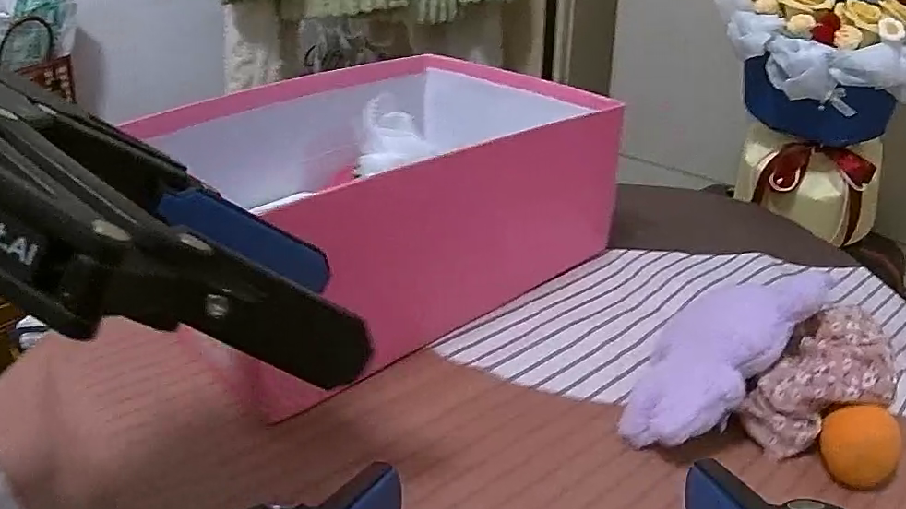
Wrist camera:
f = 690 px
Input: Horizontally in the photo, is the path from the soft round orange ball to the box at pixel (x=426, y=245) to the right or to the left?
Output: left
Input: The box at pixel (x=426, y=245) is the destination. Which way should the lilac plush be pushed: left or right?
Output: left
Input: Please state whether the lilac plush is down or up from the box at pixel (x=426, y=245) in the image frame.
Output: down
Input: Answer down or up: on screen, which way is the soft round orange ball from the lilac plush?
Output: down
